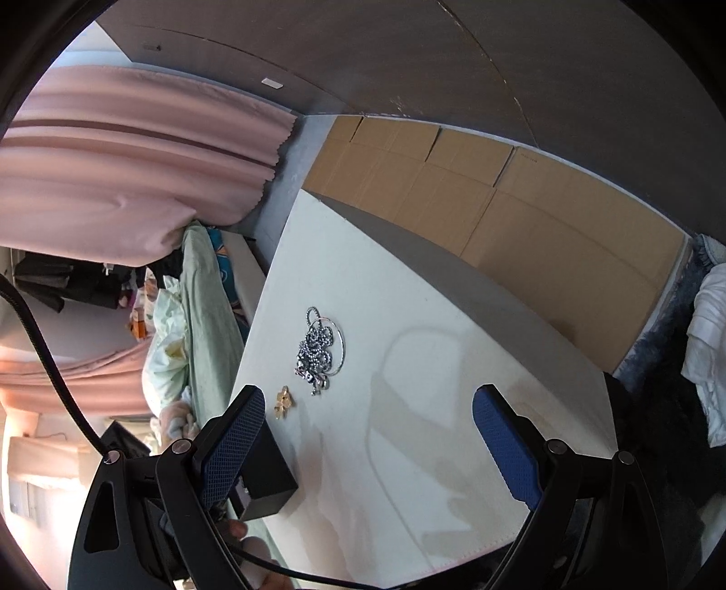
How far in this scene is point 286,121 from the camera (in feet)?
4.14

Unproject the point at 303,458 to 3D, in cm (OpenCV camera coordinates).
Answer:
(-6.6, 15.1, 25.8)

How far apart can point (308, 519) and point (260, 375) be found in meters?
0.19

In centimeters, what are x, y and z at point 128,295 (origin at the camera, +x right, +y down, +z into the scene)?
(-219.6, -15.9, 187.1)

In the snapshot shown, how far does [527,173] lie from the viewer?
492 mm

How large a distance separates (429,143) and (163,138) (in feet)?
4.18

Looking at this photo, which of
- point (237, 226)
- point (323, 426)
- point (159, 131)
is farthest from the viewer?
point (237, 226)

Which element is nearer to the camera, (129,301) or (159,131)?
(159,131)

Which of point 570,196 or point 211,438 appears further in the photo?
point 570,196

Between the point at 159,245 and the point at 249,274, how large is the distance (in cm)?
61.0

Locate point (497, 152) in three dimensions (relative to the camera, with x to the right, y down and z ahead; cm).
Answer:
(31.7, -39.0, 54.6)

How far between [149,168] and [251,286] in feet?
3.05

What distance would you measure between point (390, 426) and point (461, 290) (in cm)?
10.7

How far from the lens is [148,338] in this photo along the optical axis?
1.54 metres

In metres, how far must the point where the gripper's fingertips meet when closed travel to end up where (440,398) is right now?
0.05

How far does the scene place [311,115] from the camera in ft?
4.20

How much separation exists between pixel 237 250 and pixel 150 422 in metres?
1.82

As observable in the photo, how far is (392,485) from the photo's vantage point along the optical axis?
0.17 m

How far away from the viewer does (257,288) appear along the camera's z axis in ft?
3.34

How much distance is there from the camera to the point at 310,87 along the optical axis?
79.6cm

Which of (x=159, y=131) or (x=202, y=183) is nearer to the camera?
(x=159, y=131)

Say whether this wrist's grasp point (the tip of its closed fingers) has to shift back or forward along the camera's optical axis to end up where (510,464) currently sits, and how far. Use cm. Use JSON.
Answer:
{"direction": "back", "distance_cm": 5.4}

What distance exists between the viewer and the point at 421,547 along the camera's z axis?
142 millimetres

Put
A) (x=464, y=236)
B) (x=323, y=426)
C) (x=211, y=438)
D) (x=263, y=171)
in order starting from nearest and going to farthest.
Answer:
(x=211, y=438)
(x=323, y=426)
(x=464, y=236)
(x=263, y=171)

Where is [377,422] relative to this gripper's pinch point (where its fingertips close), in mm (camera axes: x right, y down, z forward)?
(6, 41, 58)

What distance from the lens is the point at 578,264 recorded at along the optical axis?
41.8cm

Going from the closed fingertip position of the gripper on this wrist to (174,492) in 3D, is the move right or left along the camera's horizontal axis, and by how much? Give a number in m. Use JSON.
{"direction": "left", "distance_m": 0.051}
